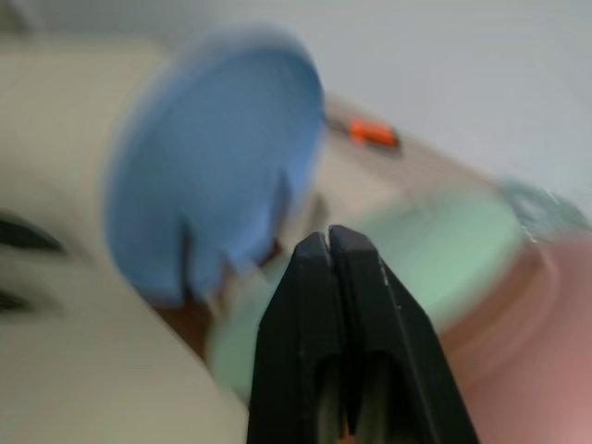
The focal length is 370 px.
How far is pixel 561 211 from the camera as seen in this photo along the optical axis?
1.712 ft

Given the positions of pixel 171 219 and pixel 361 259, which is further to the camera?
pixel 171 219

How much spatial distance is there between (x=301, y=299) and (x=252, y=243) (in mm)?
268

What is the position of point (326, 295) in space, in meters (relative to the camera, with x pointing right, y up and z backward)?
(0.006, -0.014, -0.067)

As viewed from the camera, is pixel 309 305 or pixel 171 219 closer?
pixel 309 305

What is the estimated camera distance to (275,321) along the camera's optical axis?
0.065 meters

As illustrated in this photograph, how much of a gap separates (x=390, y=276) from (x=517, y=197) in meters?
0.573

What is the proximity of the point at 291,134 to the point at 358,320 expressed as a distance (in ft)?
0.839

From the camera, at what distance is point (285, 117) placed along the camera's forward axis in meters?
0.286

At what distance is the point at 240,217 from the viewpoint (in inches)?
12.07

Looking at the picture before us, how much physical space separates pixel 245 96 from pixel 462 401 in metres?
0.225

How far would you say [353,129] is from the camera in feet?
2.123

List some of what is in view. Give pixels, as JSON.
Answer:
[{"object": "blue plate", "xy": [222, 149]}]

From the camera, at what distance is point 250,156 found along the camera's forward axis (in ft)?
0.920

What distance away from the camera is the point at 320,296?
0.219 feet

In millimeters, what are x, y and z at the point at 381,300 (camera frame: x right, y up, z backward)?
(16, -14, -65)

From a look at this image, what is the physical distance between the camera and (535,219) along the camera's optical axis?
19.81 inches
